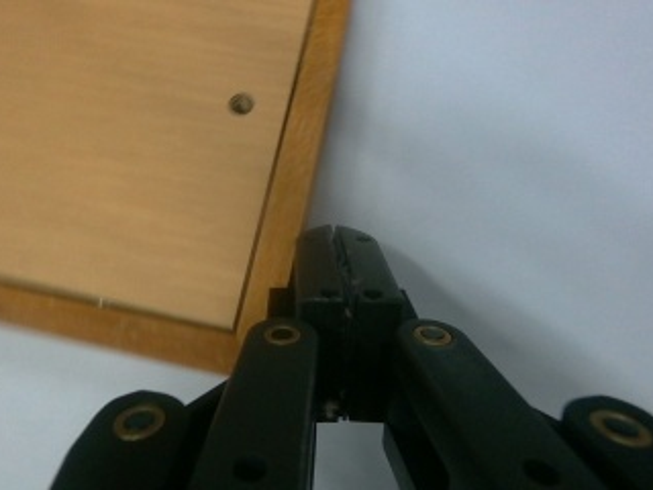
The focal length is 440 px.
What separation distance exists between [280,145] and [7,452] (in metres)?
0.11

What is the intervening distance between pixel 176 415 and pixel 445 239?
91mm

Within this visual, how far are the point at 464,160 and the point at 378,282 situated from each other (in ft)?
0.22

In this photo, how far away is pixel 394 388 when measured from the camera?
0.08 m

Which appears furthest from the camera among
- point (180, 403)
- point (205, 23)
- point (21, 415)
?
point (205, 23)

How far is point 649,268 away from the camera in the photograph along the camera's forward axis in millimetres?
129

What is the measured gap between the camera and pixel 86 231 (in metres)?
0.11

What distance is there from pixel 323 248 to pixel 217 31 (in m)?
0.09

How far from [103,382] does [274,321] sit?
0.188ft

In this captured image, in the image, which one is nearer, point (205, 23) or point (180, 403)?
point (180, 403)

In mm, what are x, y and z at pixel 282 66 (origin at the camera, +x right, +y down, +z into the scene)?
(-14, -55, 135)

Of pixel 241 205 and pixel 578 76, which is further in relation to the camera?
pixel 578 76

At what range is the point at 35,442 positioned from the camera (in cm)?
10.7

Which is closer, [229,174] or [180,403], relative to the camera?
[180,403]

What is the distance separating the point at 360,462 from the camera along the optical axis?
109mm

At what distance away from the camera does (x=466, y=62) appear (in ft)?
0.48

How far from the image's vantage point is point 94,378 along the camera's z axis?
0.10m

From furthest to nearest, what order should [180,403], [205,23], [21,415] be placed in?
[205,23], [21,415], [180,403]

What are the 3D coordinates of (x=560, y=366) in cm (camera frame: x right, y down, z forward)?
(6.0, 3.2, 12.0)

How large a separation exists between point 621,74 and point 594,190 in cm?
4.4

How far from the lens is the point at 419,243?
128 mm

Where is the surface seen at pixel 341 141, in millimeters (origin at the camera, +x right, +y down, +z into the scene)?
(4, -31, 134)

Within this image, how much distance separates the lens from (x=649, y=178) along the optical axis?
0.14 metres
